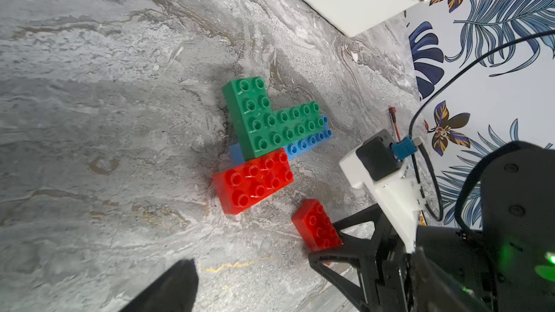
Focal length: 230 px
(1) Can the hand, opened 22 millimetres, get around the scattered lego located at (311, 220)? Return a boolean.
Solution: false
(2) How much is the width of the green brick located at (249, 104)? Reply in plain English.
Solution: 36 millimetres, roughly.
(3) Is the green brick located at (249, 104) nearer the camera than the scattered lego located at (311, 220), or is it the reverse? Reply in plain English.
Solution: It's the green brick.
